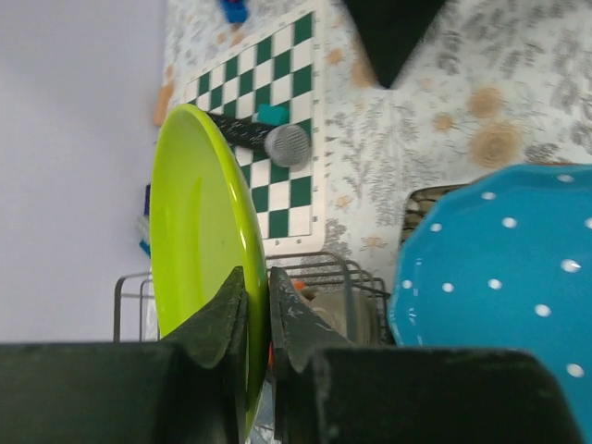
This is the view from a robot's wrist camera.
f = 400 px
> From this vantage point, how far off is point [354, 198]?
45.1 centimeters
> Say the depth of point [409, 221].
36.4 centimeters
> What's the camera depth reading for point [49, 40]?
62.8 centimeters
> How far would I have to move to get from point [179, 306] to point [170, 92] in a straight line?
62.9 centimeters
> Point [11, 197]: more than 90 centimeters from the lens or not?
no
